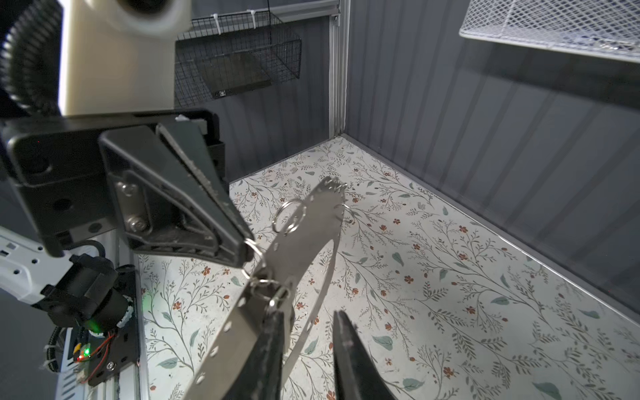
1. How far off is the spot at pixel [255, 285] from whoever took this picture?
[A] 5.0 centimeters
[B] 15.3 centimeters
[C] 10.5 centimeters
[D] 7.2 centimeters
C
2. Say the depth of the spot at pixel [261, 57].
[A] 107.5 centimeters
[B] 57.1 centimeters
B
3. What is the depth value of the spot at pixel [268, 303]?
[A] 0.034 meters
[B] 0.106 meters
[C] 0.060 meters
B
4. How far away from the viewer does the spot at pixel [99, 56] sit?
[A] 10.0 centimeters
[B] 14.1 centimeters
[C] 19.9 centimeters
A
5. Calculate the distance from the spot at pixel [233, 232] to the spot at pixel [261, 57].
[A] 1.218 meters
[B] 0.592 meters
B
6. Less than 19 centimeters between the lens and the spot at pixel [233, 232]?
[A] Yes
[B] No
A
